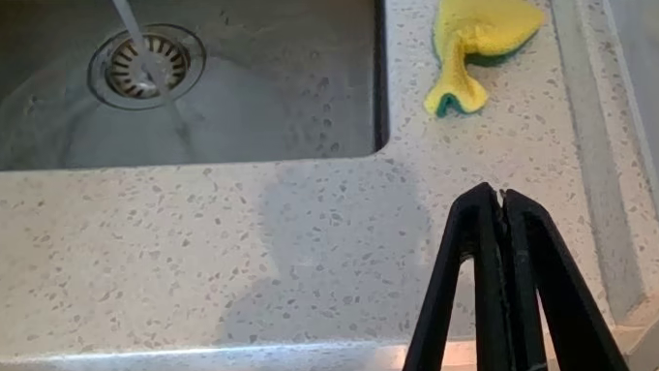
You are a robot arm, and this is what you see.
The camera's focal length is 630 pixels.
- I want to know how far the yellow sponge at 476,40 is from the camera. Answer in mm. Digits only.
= 338
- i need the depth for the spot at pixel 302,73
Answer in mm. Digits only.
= 663
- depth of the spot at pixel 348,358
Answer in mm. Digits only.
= 292
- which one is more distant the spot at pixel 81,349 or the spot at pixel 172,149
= spot at pixel 172,149
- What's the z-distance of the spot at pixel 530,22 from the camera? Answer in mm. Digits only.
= 345
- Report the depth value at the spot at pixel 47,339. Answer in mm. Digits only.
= 308
